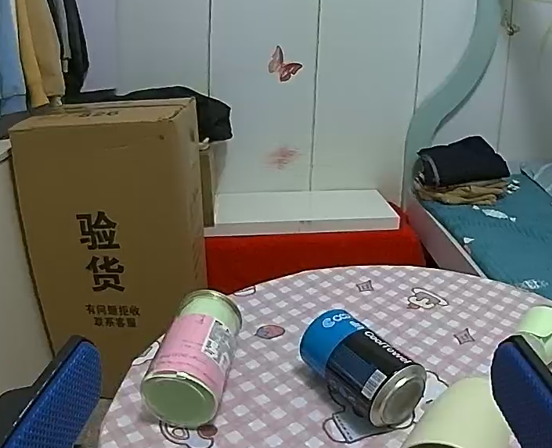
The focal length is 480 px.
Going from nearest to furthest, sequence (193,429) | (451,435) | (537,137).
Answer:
(451,435) < (193,429) < (537,137)

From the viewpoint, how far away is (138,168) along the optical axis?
109.4 centimetres

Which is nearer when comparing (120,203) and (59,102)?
(120,203)

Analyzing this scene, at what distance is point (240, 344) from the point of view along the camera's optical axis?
1.705 ft

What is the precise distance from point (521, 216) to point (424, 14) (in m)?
0.848

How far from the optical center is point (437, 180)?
1.649 metres

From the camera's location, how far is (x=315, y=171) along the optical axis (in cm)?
190.6

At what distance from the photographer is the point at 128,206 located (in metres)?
1.134

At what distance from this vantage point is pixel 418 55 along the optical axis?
1742mm

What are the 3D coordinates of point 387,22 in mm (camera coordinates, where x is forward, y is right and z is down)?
(1688, 421, -764)

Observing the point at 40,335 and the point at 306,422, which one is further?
the point at 40,335

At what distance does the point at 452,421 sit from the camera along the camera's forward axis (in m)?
0.303

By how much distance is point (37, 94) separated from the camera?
117.9 cm

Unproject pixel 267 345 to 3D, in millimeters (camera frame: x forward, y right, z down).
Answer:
(516, -10, 133)

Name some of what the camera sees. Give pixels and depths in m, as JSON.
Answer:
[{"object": "cardboard box", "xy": [113, 229], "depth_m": 1.158}]

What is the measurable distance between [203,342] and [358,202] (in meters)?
1.443

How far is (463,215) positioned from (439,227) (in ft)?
0.314

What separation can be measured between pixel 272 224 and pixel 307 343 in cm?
119.1
